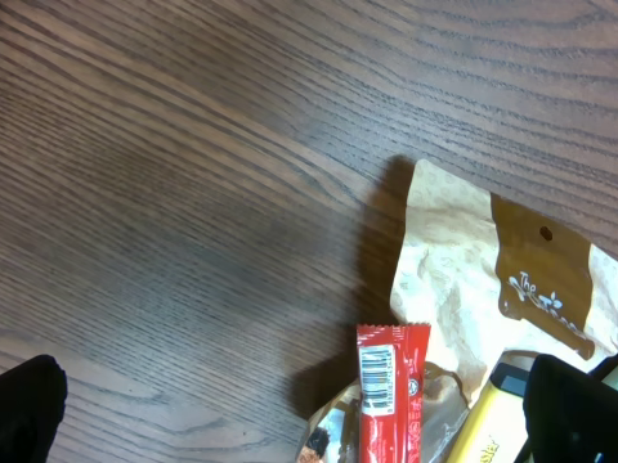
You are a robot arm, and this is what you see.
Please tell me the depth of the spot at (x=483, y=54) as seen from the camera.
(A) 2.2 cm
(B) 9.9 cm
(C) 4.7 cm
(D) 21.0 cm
D
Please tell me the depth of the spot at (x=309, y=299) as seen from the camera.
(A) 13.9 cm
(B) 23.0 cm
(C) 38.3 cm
B
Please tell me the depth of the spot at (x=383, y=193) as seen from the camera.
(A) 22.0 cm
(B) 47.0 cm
A
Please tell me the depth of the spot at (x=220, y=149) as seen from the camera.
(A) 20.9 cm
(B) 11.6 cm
A
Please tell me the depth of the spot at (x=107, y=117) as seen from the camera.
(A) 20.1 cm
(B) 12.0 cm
A
